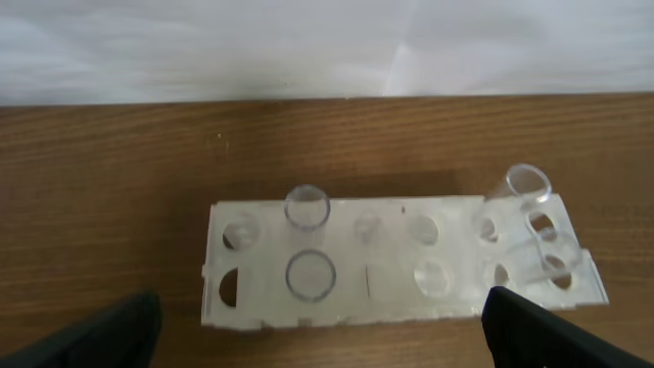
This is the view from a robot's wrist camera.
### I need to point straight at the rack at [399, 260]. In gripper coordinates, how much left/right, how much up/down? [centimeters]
Right by 3.3 cm, down by 2.5 cm.

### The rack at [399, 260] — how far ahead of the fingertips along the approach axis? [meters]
0.054 m.

